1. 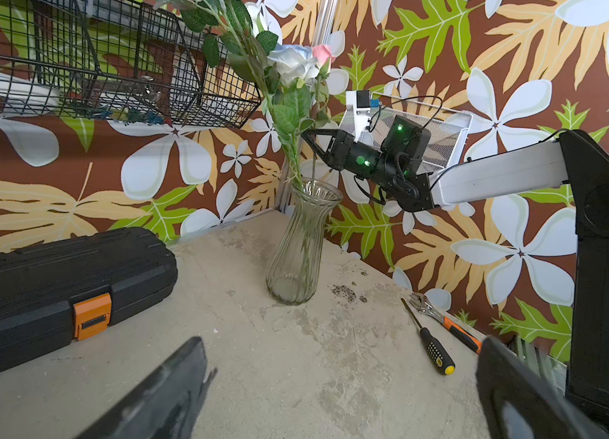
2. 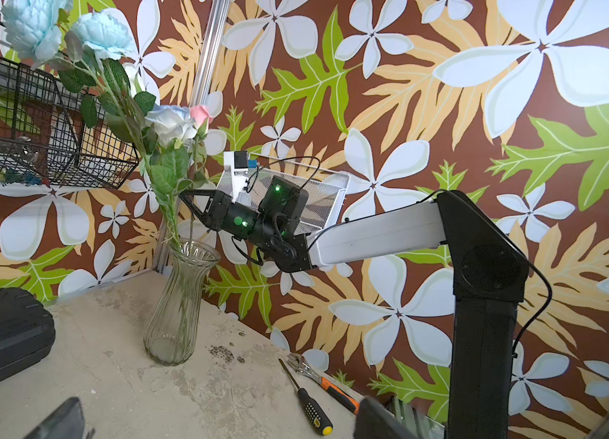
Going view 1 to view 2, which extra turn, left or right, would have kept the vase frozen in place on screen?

Left

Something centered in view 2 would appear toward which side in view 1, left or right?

Right

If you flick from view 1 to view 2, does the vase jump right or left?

Left

